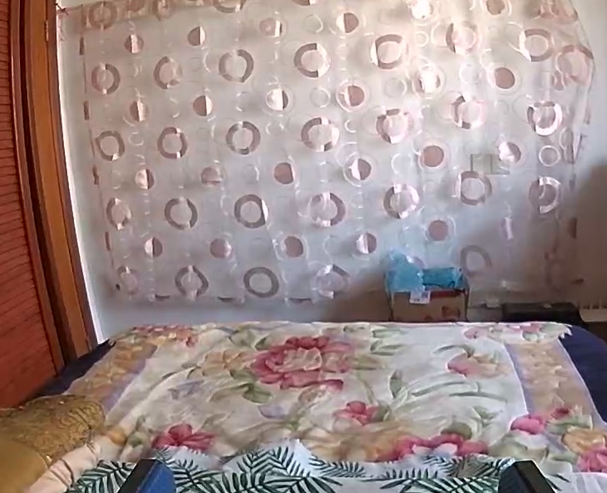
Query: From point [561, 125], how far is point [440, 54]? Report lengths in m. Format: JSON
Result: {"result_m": 0.6}
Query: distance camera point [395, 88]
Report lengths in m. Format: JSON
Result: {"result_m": 2.0}
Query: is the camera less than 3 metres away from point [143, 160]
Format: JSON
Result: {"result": true}
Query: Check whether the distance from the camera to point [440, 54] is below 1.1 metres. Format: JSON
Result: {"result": false}
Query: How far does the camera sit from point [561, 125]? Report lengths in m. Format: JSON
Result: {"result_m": 1.9}
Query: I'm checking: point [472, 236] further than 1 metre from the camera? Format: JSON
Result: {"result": true}
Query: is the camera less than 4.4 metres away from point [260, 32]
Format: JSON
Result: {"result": true}
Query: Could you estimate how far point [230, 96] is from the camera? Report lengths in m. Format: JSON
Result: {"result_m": 2.1}
